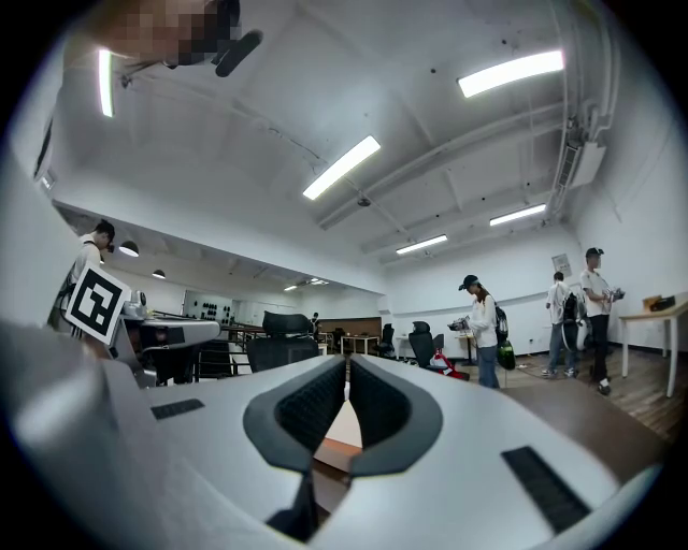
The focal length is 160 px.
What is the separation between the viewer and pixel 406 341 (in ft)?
14.868

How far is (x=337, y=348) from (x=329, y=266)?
11.952 feet

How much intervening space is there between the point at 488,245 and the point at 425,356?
11.871ft

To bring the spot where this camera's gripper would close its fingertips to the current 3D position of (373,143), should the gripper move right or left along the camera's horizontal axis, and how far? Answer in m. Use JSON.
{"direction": "right", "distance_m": 0.278}

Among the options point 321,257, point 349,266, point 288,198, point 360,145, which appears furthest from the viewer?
point 349,266

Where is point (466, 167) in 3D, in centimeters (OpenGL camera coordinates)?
(201.8, 184.3, -207.3)

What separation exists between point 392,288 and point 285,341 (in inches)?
183.74

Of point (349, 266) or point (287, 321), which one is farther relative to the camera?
point (349, 266)

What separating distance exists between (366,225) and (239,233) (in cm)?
278.4

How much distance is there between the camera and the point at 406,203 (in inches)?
121.88

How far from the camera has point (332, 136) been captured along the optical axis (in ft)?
6.347

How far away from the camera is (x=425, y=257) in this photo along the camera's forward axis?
453.2 centimetres

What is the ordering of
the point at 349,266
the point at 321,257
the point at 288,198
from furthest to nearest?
the point at 349,266 > the point at 321,257 > the point at 288,198

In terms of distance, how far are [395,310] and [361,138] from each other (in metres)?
4.633

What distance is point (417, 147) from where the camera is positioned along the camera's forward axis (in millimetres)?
2011

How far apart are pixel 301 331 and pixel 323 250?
2815 mm

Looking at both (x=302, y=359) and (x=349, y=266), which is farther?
(x=349, y=266)

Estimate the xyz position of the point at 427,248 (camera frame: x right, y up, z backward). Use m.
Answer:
(2.265, 0.758, -4.263)

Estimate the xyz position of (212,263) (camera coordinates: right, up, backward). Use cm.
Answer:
(-434.7, 38.3, -435.7)

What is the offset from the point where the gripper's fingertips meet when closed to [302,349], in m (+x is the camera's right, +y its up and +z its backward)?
(-0.302, -0.465, -0.947)

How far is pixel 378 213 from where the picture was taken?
11.372 feet

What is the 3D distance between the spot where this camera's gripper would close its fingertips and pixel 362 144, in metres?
1.896

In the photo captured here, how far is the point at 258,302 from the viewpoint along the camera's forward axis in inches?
192.77

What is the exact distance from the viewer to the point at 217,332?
6.92 inches

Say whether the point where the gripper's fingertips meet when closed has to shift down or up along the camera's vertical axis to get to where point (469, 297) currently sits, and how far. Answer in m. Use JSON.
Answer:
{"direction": "down", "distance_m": 0.504}

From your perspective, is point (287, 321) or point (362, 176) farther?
point (362, 176)

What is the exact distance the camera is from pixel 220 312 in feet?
14.471
